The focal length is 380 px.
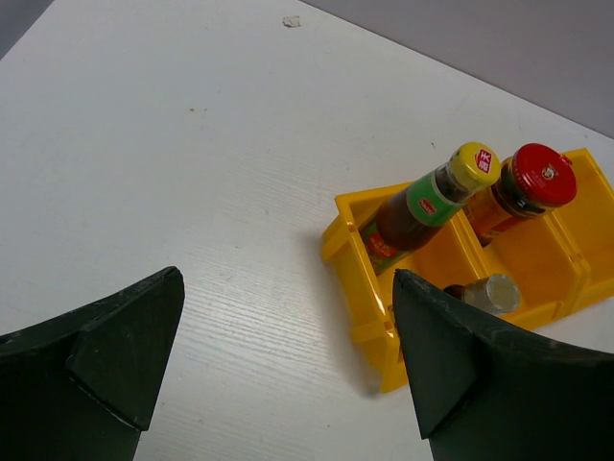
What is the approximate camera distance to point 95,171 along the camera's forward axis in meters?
0.378

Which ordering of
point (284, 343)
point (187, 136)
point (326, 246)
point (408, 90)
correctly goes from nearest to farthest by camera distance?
point (284, 343) → point (326, 246) → point (187, 136) → point (408, 90)

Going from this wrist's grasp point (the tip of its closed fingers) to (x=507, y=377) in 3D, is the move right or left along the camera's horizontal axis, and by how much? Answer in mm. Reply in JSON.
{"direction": "right", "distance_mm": 42}

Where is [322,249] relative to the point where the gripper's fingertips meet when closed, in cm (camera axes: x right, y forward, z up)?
(3.0, 24.7, 0.1)

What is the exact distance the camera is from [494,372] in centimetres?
6.9

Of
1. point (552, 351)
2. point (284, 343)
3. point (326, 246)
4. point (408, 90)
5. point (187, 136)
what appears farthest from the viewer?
point (408, 90)

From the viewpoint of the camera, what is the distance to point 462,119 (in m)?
0.547

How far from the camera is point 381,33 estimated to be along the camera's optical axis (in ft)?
1.873

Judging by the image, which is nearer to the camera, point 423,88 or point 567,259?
point 567,259

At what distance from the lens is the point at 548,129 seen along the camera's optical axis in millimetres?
590

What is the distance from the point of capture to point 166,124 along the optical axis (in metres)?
0.420

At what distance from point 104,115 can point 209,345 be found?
271 mm

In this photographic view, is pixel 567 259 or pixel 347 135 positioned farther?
pixel 347 135

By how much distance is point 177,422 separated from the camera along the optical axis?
1.026ft

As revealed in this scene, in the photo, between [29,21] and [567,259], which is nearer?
[567,259]

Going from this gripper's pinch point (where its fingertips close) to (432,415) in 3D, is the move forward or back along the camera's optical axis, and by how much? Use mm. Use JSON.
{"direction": "back", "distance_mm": 46}

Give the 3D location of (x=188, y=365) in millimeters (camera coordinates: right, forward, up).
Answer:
(-98, 331, -116)

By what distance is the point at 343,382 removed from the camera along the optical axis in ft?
1.180

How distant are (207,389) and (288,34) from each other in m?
0.463

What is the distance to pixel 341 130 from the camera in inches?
18.92

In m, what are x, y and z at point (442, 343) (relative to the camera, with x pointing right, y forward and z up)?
(0.036, 0.095, -0.028)

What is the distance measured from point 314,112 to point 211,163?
6.05 inches

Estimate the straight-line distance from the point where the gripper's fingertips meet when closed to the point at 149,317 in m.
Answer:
0.054

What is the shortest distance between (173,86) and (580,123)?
2.103ft

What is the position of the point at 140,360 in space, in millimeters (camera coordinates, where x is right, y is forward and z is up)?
(-47, 111, -37)

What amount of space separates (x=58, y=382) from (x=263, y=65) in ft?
1.589

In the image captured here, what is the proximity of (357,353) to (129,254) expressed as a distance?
0.791 ft
